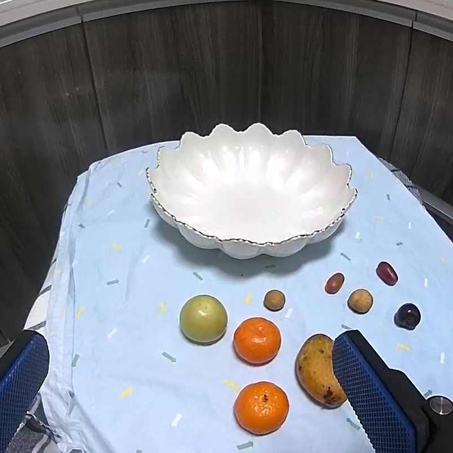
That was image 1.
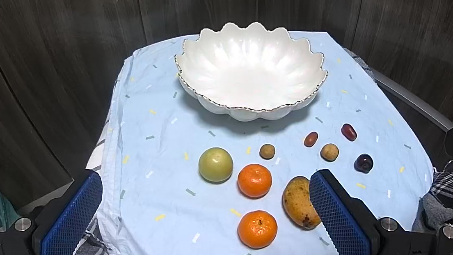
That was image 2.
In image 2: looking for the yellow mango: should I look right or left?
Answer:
Right
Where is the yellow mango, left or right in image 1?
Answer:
Right
